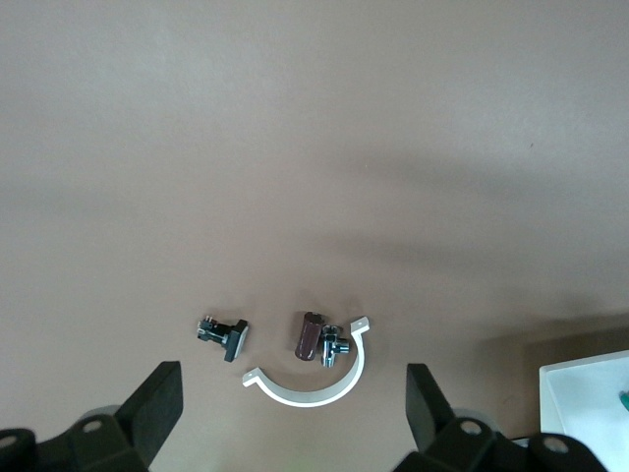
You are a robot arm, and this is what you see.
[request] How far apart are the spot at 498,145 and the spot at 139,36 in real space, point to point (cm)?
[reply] 43.9 cm
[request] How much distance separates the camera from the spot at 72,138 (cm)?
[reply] 45.2 cm
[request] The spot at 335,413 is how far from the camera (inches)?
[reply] 23.1 in
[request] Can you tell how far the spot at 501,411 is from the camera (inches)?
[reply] 23.4 in
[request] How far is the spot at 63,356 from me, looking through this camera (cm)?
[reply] 54.3 cm
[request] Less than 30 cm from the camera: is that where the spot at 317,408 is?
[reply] Nope
